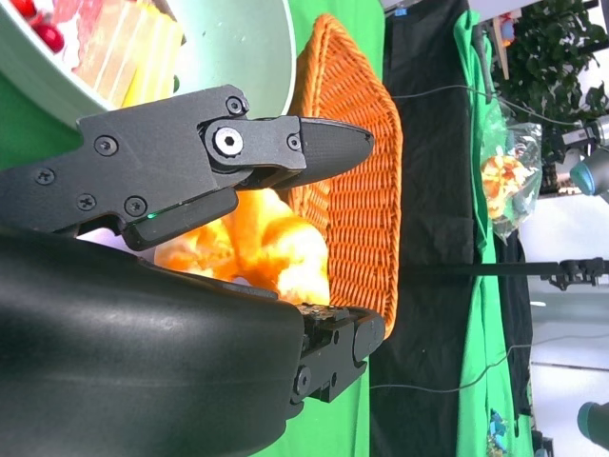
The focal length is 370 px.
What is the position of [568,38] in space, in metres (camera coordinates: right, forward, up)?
(2.575, 3.634, 1.877)

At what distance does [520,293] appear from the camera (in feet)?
3.52

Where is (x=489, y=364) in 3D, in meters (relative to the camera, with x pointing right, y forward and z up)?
(0.367, 0.746, -0.278)

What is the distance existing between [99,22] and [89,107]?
0.06m

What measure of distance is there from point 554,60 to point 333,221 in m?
4.43

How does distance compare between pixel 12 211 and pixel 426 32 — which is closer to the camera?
pixel 12 211

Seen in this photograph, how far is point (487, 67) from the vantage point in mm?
1020

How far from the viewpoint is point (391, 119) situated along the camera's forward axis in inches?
18.32

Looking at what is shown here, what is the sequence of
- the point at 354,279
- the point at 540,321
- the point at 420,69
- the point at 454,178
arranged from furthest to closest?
the point at 540,321 → the point at 420,69 → the point at 454,178 → the point at 354,279

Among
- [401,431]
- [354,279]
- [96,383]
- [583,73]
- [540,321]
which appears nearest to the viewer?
[96,383]

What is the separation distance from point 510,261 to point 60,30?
1092 millimetres

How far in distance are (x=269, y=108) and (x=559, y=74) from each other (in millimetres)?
4515

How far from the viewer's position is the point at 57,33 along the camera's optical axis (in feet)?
0.54

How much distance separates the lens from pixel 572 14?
3523mm

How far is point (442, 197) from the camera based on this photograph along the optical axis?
2.775 feet

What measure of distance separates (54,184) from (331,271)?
14.19 inches

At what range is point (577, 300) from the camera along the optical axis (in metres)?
1.26

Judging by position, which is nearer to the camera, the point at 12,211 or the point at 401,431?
the point at 12,211

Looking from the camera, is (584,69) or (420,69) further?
(584,69)

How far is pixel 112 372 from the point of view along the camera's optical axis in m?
0.06

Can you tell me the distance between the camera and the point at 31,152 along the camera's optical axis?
205 millimetres

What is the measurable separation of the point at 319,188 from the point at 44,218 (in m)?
0.37

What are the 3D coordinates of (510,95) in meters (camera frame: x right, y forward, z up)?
(2.124, 3.867, 1.391)
